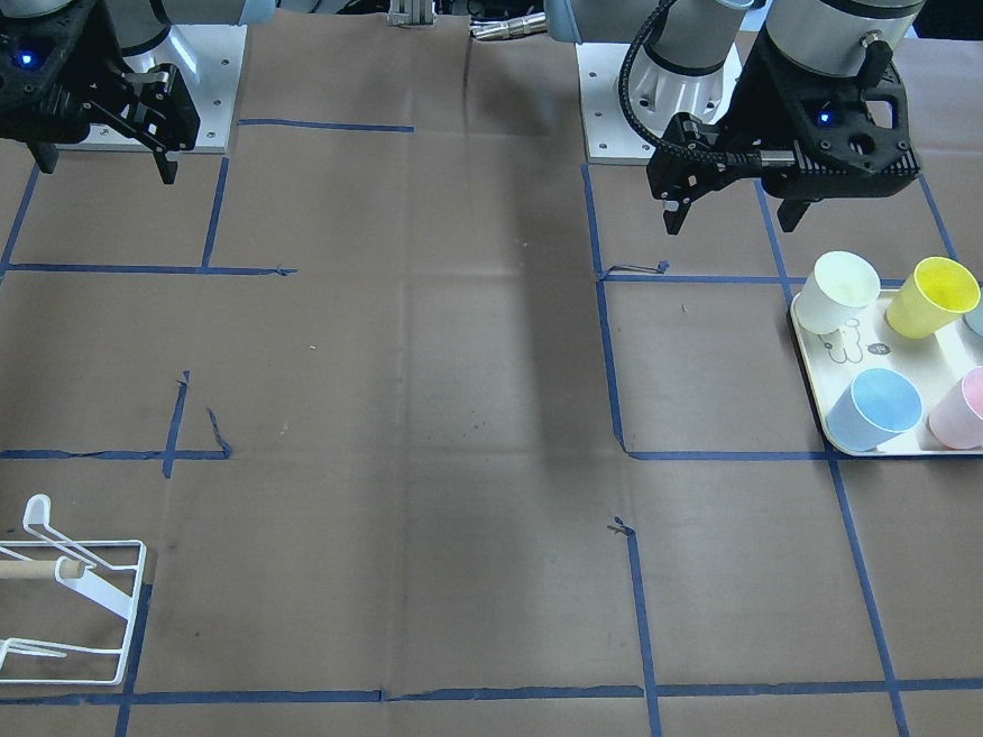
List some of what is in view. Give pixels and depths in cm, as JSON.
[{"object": "white plastic cup", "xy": [838, 285], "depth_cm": 94.3}, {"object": "white wire cup rack", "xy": [37, 632], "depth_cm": 74.8}, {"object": "cream plastic tray", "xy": [931, 360], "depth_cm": 94.2}, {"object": "yellow plastic cup", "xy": [936, 291], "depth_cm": 93.3}]
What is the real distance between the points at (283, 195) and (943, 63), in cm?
102.9
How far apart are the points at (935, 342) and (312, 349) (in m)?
0.754
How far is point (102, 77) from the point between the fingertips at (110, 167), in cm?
11.0
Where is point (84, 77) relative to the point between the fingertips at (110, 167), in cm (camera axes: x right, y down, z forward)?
3.7, -3.1, -11.7
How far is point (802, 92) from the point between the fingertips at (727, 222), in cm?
16.3
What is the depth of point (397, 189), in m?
1.037
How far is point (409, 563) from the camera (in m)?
0.796
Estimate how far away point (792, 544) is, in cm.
82.6
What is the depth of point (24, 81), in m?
0.438
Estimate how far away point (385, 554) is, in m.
0.801
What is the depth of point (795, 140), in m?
0.487
